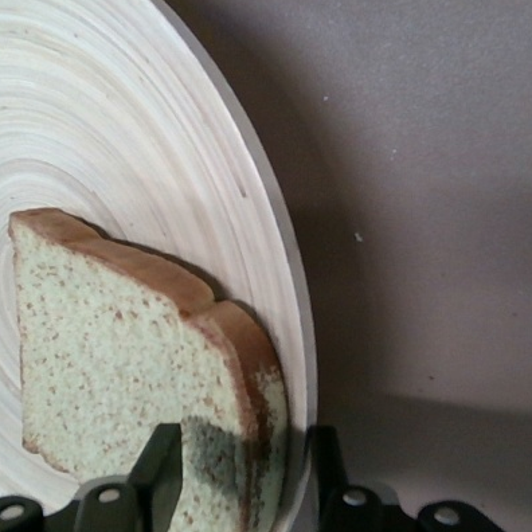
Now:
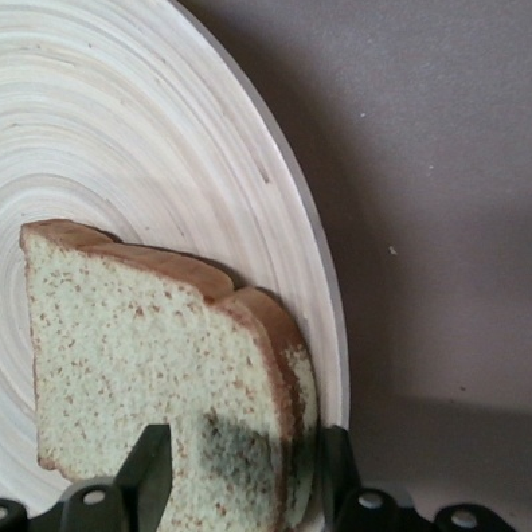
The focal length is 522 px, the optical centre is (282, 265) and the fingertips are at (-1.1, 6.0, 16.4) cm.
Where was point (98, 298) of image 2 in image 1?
[81, 296]
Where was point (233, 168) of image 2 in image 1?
[212, 176]
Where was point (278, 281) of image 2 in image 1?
[253, 295]
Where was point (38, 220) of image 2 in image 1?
[26, 209]
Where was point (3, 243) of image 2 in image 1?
out of view
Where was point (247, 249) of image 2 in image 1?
[225, 258]
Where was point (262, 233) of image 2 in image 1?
[239, 245]
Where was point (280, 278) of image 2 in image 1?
[254, 293]
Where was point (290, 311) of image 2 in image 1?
[265, 326]
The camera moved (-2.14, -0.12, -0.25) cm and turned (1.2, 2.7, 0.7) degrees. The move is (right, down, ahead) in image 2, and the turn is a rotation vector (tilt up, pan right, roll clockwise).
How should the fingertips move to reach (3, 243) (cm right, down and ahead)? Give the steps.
In image 1: out of view, so can't triangulate
Depth ≈ 25.1 cm
Right of the camera ≈ -13.6 cm
Down from the camera ≈ -1.0 cm
Offset = (right, down, depth) − fingertips = (-13.6, -1.0, 25.1) − (-1.1, 6.0, 16.4) = (-12.5, -7.0, 8.7) cm
Between the fingers? no
